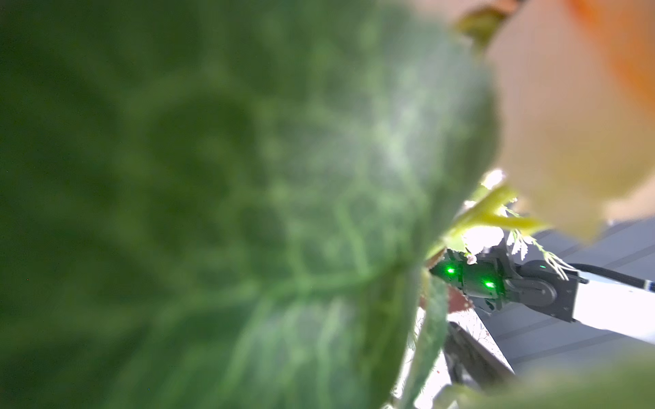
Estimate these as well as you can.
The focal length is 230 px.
Question: What is the distance between the camera and the spot at (499, 267)?
Answer: About 36.3 centimeters.

Question: How far away does the spot at (478, 373) sit from the point where this was shot?
Answer: Roughly 7.1 centimeters.

Question: Let me know the depth of the spot at (484, 395).
Answer: The depth is 6.9 centimeters.

Question: Depth of the spot at (507, 375) from the viewer?
Answer: Maybe 6.5 centimeters.

Question: What's the range from the camera to the spot at (430, 361)?
Answer: I'd estimate 8.2 centimeters.

Question: Distance, the spot at (430, 361) to the spot at (484, 395)?
Answer: roughly 1.7 centimeters

Question: Please give distance of the spot at (499, 267) from the spot at (478, 373).
Answer: 37.1 centimeters or so.

Question: What's the z-distance of the spot at (447, 351) from the camera?
Answer: It's about 8.9 centimeters away.

